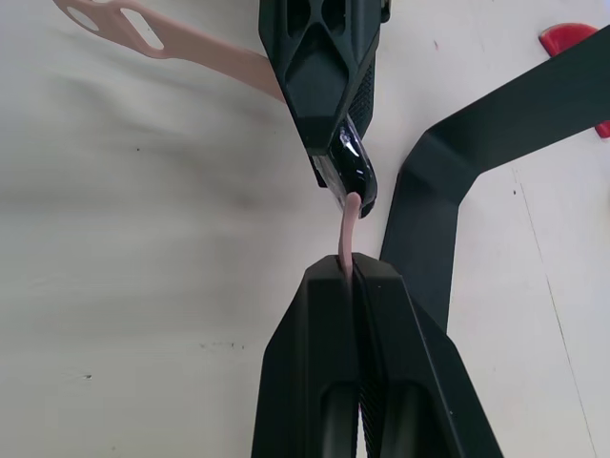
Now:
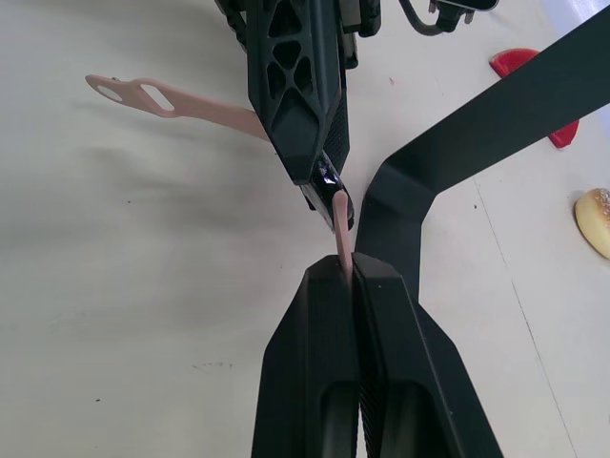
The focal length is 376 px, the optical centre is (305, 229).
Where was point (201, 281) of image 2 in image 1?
[214, 248]
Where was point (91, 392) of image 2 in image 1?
[80, 366]
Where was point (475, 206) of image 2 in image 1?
[514, 192]
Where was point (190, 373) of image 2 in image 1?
[195, 352]
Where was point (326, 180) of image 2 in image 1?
moved
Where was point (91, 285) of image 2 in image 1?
[87, 241]
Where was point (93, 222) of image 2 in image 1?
[94, 168]
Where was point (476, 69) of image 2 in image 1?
[524, 42]
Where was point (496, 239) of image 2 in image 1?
[533, 229]
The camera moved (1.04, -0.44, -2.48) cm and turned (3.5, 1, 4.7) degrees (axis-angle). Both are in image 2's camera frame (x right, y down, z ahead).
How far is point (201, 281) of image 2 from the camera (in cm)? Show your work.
In image 1: (214, 248)
Lens distortion: small
Corrected for the turn = (214, 248) rotated by (-3.5, -1, -4.7) degrees = (209, 279)
Parallax in x = 209 − 201 = 8 px, too small to triangulate
Depth ≈ 17.2 cm
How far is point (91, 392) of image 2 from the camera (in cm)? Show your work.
In image 1: (80, 366)
Lens distortion: small
Corrected for the turn = (80, 366) rotated by (-3.5, -1, -4.7) degrees = (78, 413)
Parallax in y = 413 − 392 = 21 px
Pixels from centre = 413 − 229 = 184 px
Depth = (focal length × move down − pixels from centre × move ahead) / parallax = (376 × (-0.44) − 184 × (-2.48)) / 21 = (-165.44 − (-456.32)) / 21 = 290.88 / 21 = 13.9 cm
